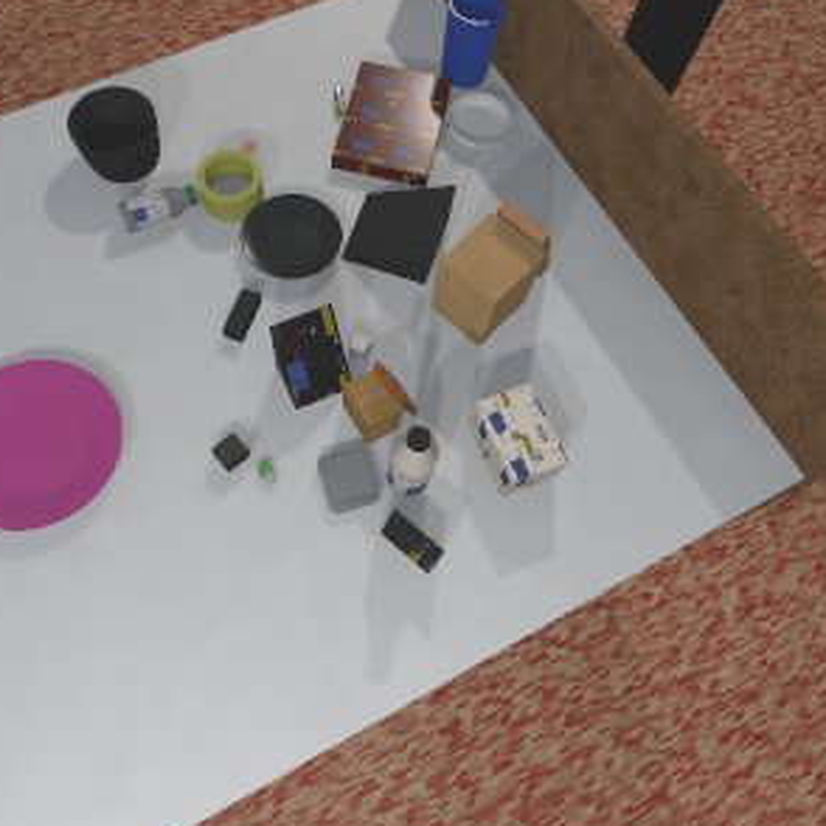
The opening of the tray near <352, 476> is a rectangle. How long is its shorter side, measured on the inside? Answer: 0.066m
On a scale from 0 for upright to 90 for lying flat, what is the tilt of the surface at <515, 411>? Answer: 90 degrees
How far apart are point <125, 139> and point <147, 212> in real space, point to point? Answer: 0.185m
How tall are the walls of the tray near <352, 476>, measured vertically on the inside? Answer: 0.011m
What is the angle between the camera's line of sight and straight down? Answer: 23 degrees
